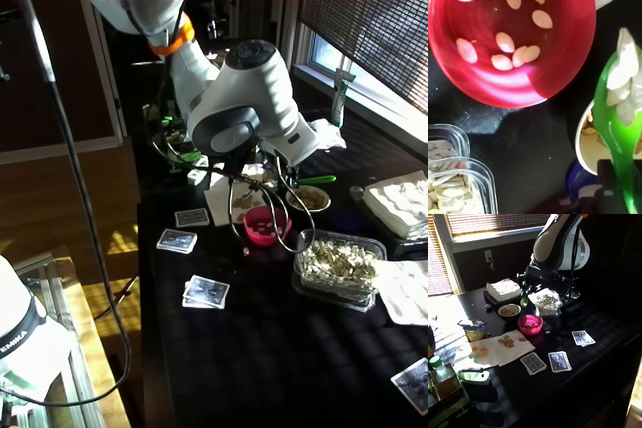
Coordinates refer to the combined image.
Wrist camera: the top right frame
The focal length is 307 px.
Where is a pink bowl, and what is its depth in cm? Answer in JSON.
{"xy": [500, 93], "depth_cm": 24.6}
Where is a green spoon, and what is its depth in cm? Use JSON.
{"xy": [619, 137], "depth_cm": 15.4}
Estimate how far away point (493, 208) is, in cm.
25.5
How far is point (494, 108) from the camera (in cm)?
29.1
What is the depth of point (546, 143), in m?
0.34
